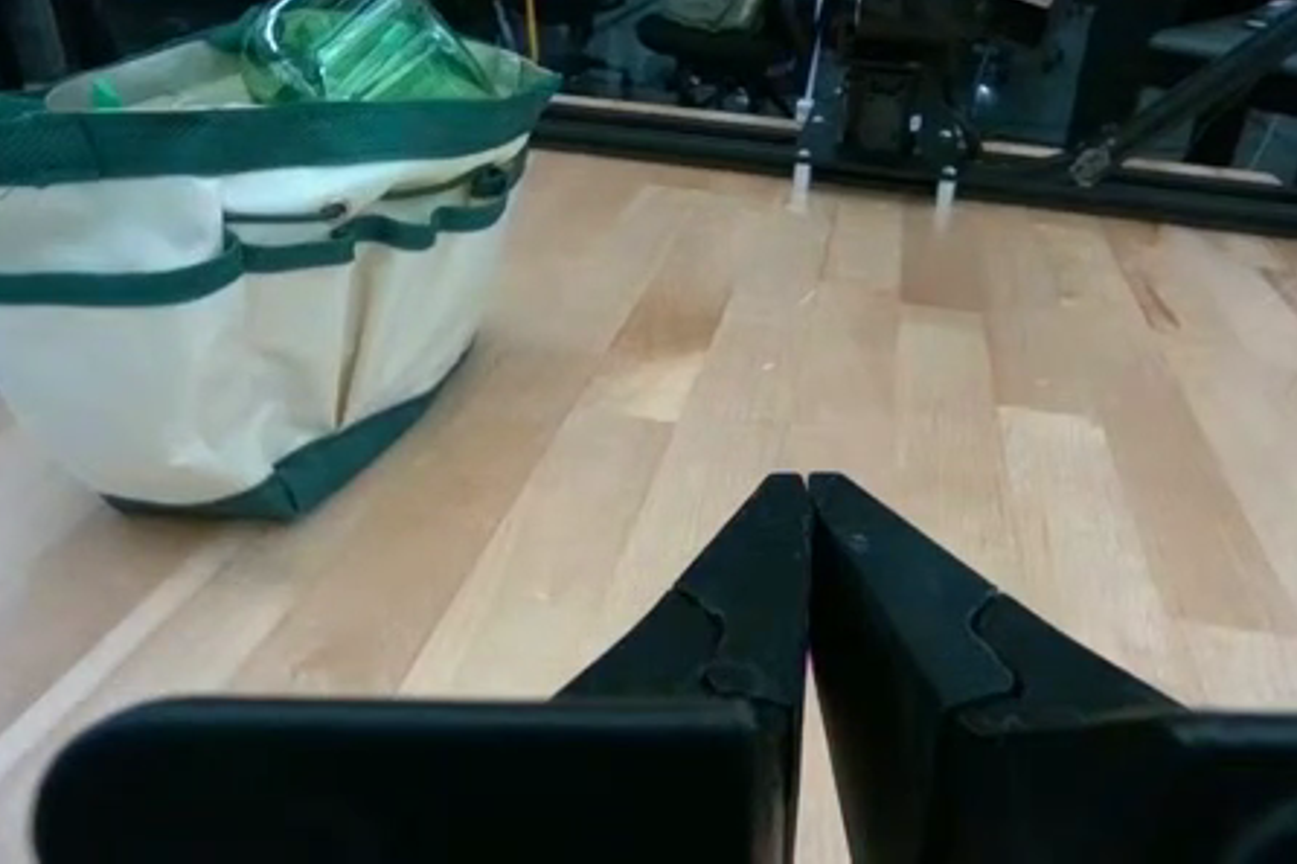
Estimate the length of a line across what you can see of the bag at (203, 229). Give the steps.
Physical span ≈ 16.6 cm
Edges: (188, 511), (214, 35)
Span in the image = sqrt((214 - 188)^2 + (511 - 35)^2) = 477 px
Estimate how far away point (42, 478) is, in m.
0.345
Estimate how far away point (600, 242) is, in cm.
58.4
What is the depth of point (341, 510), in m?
0.341
